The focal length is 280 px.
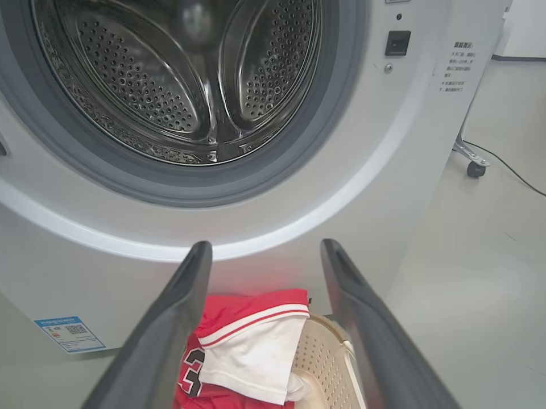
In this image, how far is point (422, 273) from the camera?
627mm

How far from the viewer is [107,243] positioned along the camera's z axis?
0.325 meters

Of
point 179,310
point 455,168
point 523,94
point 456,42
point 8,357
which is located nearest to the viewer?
point 179,310

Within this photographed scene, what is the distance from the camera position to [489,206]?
2.705 ft

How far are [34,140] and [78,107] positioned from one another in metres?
0.052

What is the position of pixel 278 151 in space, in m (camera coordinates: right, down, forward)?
(0.006, -0.057, 0.315)

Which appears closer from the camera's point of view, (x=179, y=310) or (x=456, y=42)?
(x=179, y=310)

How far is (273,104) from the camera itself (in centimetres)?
31.8

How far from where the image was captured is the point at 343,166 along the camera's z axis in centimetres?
33.0

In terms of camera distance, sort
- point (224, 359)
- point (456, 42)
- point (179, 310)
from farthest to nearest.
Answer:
point (224, 359), point (456, 42), point (179, 310)

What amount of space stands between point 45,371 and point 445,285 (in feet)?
2.610

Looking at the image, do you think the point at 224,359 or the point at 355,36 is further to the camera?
the point at 224,359

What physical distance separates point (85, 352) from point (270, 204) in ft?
1.484

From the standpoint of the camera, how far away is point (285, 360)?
0.356 metres

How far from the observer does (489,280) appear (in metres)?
0.615

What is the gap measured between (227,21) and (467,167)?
959 millimetres

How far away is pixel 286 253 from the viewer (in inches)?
14.98

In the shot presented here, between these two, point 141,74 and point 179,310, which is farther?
point 141,74

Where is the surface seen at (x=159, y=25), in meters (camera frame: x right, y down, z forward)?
(-0.110, -0.174, 0.272)

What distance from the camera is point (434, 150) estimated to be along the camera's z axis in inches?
12.79

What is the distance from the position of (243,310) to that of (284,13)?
340 millimetres

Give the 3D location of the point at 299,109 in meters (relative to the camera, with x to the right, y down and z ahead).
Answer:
(0.028, -0.102, 0.309)

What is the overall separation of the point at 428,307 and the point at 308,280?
30.0 centimetres
